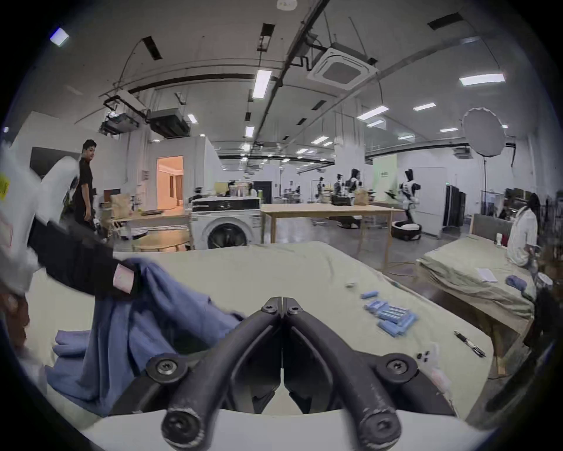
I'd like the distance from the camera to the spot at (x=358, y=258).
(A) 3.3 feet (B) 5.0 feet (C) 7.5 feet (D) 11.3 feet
C
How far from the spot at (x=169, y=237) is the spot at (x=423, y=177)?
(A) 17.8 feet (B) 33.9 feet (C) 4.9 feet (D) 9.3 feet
A
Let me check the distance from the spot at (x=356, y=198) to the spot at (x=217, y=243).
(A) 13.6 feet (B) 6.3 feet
B
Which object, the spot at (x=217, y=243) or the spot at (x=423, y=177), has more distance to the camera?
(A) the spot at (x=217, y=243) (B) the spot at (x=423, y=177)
B
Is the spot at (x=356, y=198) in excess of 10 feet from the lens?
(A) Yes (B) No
B
